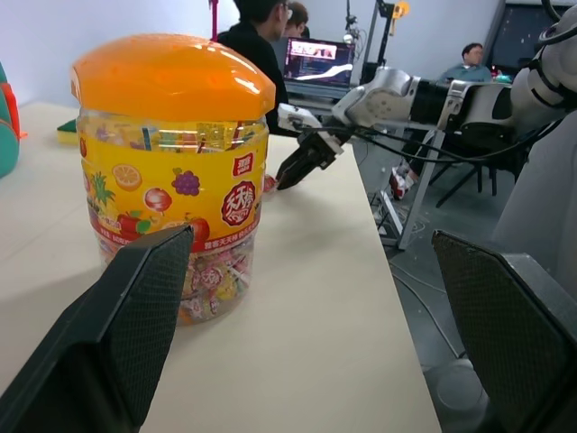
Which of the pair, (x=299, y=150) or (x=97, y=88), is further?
(x=299, y=150)

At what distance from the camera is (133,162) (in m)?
0.225

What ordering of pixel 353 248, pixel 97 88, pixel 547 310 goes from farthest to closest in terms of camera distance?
1. pixel 353 248
2. pixel 97 88
3. pixel 547 310

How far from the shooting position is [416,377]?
29.4cm

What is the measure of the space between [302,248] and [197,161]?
0.233 m

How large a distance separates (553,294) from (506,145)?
415 mm

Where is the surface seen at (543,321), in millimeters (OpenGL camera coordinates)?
(44, -18, -61)

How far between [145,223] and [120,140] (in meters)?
0.057

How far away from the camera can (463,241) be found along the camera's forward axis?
0.086 metres

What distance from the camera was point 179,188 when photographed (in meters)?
0.231

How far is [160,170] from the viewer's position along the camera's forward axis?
0.738 ft

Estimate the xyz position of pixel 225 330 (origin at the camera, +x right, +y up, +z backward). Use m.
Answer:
(-0.053, -0.099, -0.313)

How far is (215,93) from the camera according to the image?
0.692 feet

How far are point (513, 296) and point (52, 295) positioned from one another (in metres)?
0.358

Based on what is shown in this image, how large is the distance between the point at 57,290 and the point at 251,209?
0.202 metres

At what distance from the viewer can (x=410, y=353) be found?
317mm

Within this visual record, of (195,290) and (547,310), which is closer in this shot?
(547,310)

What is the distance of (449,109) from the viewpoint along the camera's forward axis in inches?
16.98

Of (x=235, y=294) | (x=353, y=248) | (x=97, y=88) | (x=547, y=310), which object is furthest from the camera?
(x=353, y=248)

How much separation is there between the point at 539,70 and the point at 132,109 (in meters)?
0.374

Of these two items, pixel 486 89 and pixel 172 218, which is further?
pixel 486 89

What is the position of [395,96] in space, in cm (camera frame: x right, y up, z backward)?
(13.6, 15.2, -44.4)

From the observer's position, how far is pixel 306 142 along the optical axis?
0.524 metres
